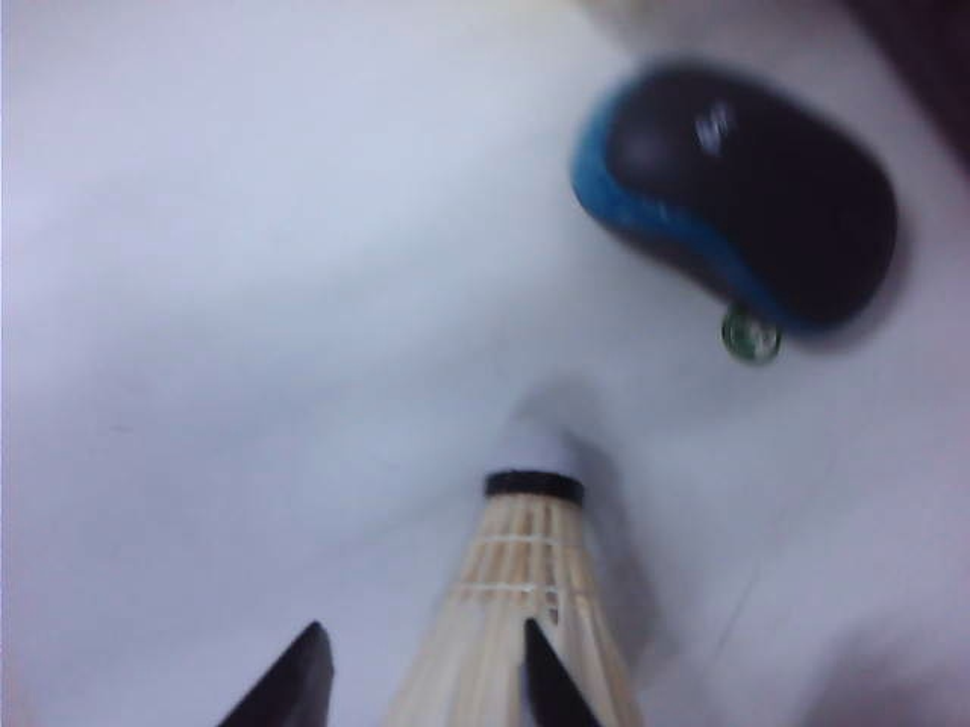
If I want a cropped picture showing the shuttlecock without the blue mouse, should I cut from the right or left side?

right

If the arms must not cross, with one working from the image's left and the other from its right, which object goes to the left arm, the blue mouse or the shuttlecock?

the shuttlecock

